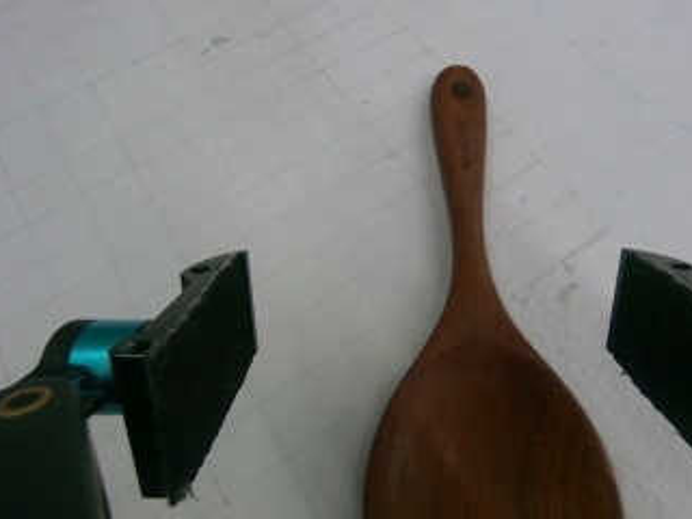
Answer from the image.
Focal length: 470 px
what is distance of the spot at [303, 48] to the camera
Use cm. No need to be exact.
It's about 23 cm away.
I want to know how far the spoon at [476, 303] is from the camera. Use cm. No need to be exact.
I'd estimate 15 cm.
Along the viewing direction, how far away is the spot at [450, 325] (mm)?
About 152 mm from the camera.
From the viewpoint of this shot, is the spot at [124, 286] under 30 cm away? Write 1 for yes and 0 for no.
1
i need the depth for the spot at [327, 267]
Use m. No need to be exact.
Around 0.18 m.
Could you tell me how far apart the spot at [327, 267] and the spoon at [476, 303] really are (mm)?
It comes to 58 mm.
